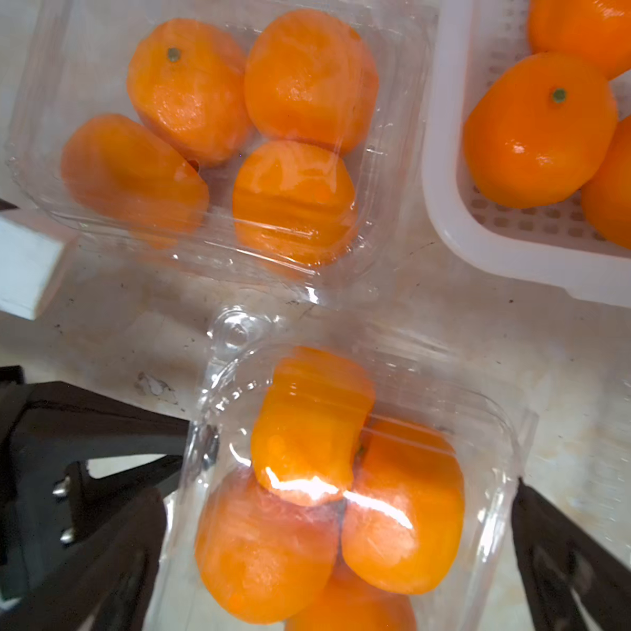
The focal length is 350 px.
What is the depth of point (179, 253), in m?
0.252
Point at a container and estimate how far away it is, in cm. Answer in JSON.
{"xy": [89, 33], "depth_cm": 26.6}
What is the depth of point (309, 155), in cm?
19.5
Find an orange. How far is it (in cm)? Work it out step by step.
Location: (538, 132)
Edge pixels: (494, 83), (586, 181)
Size in the image = √((586 − 494)² + (181 − 83)²) = 134 px
Actual size ≈ 7.0 cm
Depth = focal length × actual size / size in the image = 350 × 7.0 / 134 = 18.3 cm
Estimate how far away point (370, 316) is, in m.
0.241
